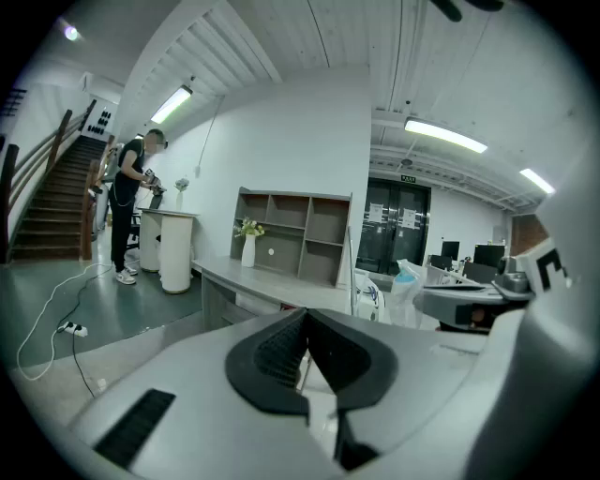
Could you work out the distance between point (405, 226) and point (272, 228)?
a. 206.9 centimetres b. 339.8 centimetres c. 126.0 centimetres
b
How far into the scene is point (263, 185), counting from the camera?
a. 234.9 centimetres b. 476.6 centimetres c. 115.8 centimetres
c
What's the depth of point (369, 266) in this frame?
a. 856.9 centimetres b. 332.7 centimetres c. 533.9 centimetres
b
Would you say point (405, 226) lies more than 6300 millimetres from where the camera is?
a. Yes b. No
b
